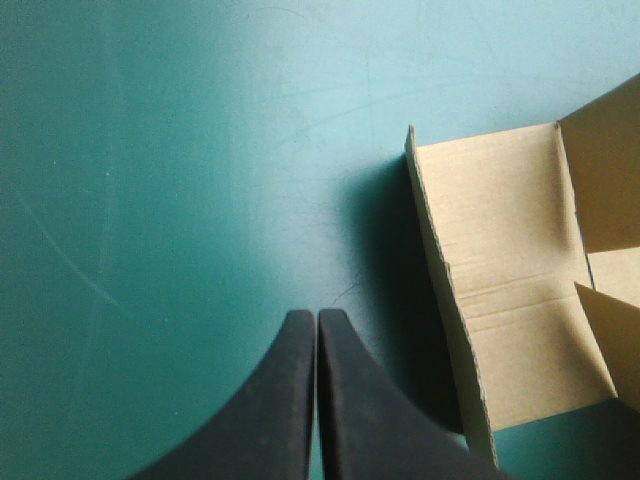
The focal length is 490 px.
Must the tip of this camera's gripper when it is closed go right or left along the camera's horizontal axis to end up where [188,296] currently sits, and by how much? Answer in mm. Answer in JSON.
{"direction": "left", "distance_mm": 76}

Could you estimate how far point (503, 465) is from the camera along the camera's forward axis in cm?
30.2

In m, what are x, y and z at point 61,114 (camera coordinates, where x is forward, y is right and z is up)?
(0.286, -0.146, 0.058)

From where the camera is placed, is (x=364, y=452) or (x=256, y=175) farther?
(x=256, y=175)

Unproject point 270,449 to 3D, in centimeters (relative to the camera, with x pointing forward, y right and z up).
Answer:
(6.4, -0.6, -3.0)

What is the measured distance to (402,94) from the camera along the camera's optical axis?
31.4cm

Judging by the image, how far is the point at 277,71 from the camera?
1.001 ft

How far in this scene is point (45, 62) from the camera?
0.943ft

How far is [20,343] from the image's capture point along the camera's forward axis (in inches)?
10.76

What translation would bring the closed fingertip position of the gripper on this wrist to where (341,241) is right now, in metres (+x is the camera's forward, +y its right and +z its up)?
(0.181, 0.014, 0.016)

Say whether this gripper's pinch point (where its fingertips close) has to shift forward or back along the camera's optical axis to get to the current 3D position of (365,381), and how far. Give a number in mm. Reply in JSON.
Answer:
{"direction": "back", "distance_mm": 36}

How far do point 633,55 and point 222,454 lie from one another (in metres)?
0.38

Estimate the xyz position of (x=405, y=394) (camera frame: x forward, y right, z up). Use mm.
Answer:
(298, 53, -107)

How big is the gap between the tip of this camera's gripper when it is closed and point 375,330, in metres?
0.19

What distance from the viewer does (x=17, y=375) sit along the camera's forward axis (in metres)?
0.27

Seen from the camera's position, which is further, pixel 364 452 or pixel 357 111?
pixel 357 111

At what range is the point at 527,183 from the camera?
0.32 meters

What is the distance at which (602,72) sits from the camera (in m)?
0.33

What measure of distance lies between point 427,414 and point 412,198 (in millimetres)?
131

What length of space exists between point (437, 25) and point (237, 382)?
25.4 cm

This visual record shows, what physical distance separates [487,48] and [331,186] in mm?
139

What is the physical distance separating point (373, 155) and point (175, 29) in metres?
0.14

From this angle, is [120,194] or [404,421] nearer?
[404,421]

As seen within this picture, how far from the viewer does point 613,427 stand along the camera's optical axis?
0.31 m

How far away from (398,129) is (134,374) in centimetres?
21.3
